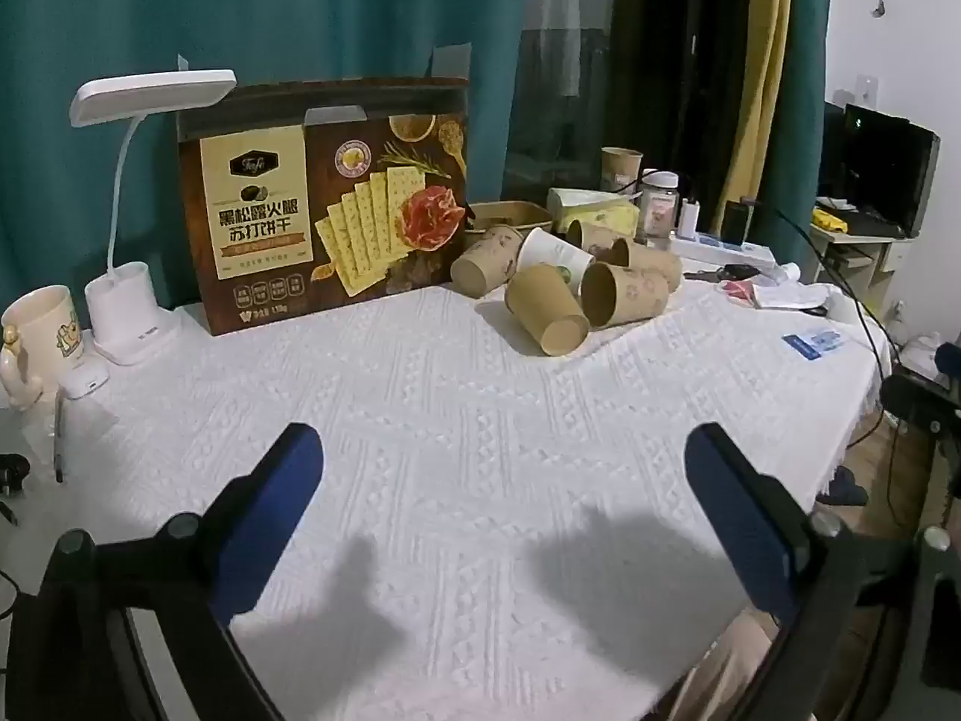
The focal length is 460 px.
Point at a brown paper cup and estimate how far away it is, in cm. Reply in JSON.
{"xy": [542, 302], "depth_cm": 45.0}
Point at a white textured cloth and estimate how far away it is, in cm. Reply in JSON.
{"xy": [505, 567], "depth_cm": 24.4}
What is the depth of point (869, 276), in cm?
130.1
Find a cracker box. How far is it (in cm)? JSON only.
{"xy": [322, 194], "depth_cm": 44.7}
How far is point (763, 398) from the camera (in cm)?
39.7
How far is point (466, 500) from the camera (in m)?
0.291
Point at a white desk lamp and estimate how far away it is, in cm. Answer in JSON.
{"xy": [132, 328], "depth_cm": 38.2}
